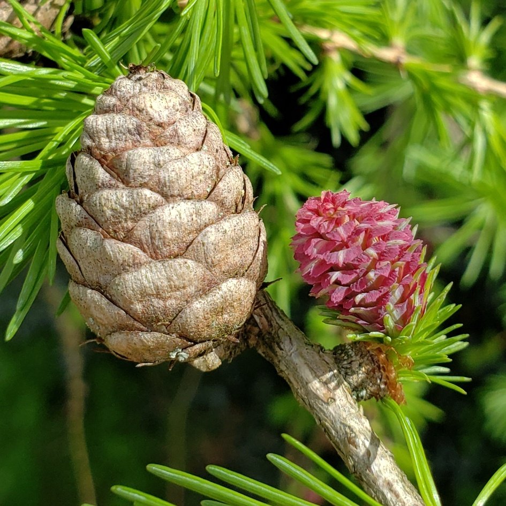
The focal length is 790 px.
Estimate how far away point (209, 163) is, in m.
0.077
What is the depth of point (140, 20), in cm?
8.8
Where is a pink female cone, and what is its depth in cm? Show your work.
Pixel: (361, 259)
Edge pixels: (307, 199), (411, 315)
Size in the image = sqrt((411 - 307)**2 + (315 - 199)**2) = 156 px
Real size ~ 1.6 cm
Depth = focal length * real size / size in the image = 790 * 1.6 / 156 = 8.1 cm
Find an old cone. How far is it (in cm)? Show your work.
Pixel: (159, 226)
Edge pixels: (133, 66), (180, 359)
Size in the image = sqrt((180 - 133)**2 + (359 - 66)**2) = 297 px
Real size ~ 2.9 cm
Depth = focal length * real size / size in the image = 790 * 2.9 / 297 = 7.7 cm
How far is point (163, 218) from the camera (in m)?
0.075
